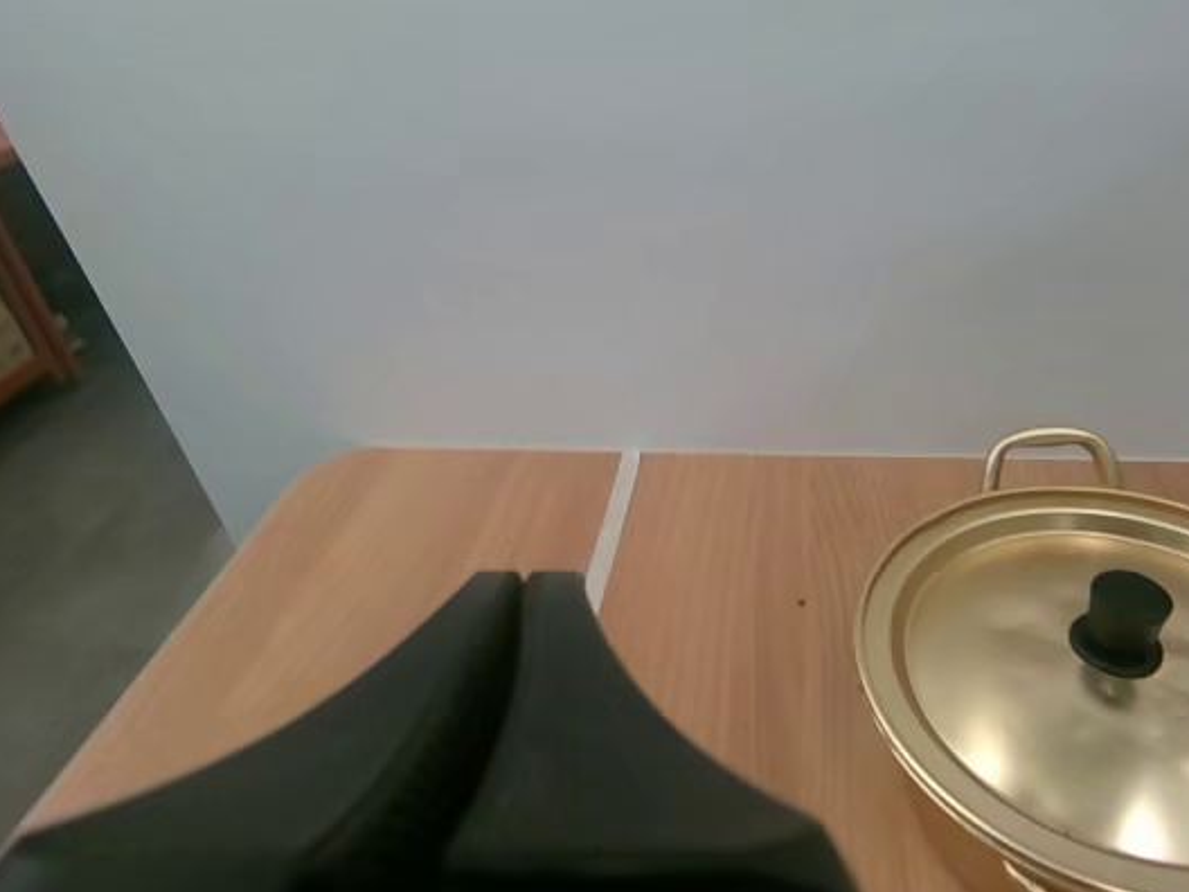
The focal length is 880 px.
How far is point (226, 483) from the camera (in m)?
0.644
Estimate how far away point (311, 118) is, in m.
0.460
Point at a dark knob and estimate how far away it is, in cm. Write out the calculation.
Location: (1115, 638)
Edges: (1104, 669), (1147, 578)
Span in pixels = √((1147 - 1104)² + (669 - 578)²) = 101 px
Real span ≈ 3.3 cm
Distance = focal length · real span / span in pixels = 880 · 3.3 / 101 = 28.8 cm
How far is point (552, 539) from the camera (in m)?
0.488
